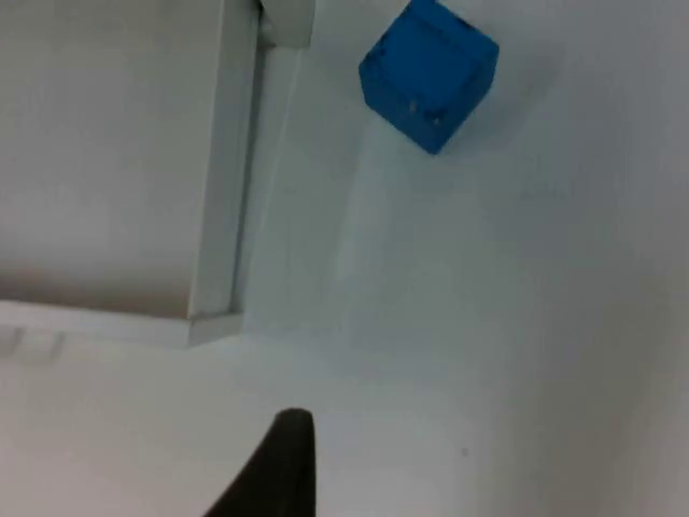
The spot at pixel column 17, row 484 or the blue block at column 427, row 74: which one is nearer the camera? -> blue block at column 427, row 74
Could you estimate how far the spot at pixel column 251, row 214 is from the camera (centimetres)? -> 36.1
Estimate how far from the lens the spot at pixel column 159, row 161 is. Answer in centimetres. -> 37.2
